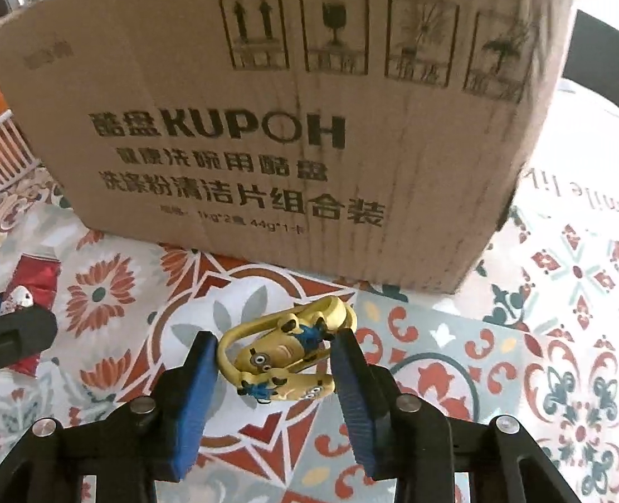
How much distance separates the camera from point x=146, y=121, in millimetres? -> 110 millimetres.
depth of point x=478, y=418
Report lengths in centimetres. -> 12.8 centimetres.
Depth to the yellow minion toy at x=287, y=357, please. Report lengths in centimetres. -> 11.7 centimetres.
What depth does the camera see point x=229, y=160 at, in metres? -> 0.119 metres.
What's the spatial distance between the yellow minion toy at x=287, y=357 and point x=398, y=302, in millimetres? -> 71 millimetres.
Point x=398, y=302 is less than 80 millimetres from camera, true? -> No.
